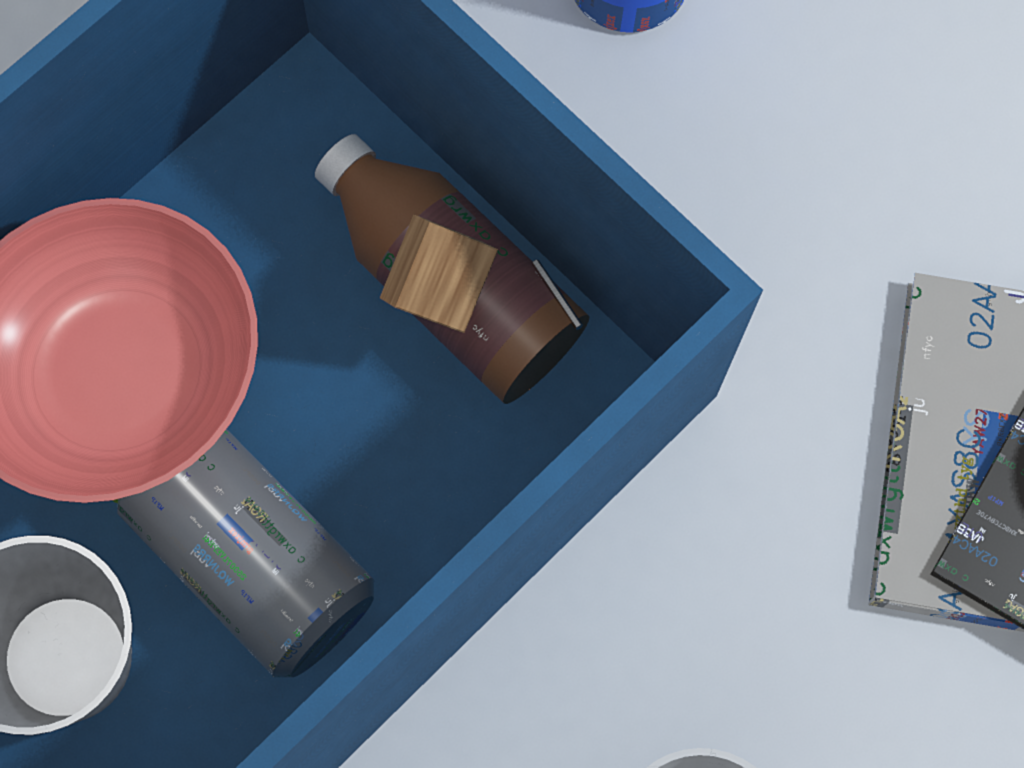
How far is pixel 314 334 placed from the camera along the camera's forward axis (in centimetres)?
99.9

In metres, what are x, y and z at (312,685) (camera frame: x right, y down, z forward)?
(-0.096, 0.146, 0.950)

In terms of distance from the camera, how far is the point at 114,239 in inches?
36.62

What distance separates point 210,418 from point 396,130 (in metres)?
0.211

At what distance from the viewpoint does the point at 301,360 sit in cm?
99.5

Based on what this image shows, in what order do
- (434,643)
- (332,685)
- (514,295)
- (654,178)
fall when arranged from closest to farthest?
(332,685)
(434,643)
(514,295)
(654,178)

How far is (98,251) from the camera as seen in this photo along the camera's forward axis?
0.933 metres

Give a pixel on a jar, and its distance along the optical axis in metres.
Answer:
[253,557], 0.901 metres

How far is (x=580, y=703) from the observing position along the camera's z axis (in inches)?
37.53

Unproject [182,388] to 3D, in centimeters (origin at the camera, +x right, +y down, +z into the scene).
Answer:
(-15.4, 0.2, 92.0)

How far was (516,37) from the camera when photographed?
1.049 meters

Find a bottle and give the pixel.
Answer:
[512, 291]

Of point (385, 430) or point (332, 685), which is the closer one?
point (332, 685)

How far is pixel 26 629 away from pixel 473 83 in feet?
1.116

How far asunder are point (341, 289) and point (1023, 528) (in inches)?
14.14

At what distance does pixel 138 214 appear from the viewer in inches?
36.22

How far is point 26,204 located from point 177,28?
112mm

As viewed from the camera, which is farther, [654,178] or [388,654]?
[654,178]

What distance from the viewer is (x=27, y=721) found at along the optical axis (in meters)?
0.894
